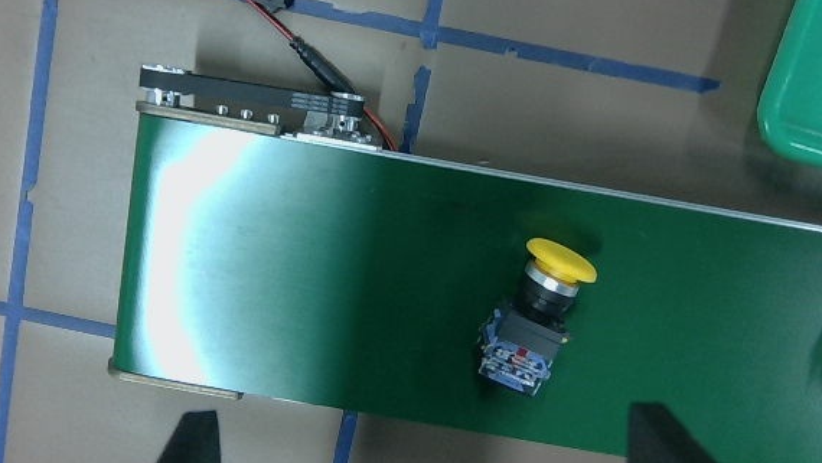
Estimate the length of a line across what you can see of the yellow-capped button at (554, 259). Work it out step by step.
True span ≈ 3.9 cm
Opposite edges: (527, 246), (595, 280)
Apparent span = √((595 - 527)² + (280 - 246)²) = 76 px
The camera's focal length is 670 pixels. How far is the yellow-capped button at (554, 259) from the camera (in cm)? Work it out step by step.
Depth = focal length · true span / apparent span = 670 · 3.9 / 76 = 34.4 cm
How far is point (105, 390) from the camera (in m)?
0.466
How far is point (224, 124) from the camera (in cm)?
36.0
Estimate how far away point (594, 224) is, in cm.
36.4
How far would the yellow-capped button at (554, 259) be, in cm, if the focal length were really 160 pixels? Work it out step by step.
Depth = focal length · true span / apparent span = 160 · 3.9 / 76 = 8.2 cm
